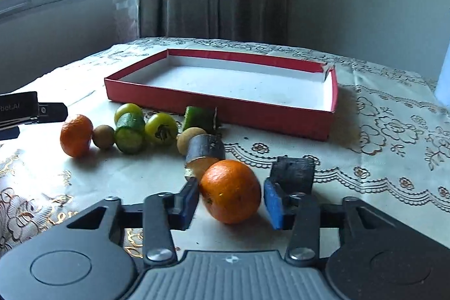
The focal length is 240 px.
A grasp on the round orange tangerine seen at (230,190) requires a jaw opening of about 0.035 meters.
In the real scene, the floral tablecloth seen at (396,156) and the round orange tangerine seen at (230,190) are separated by 0.209 meters, point to point.
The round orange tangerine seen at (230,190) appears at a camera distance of 0.129 meters.
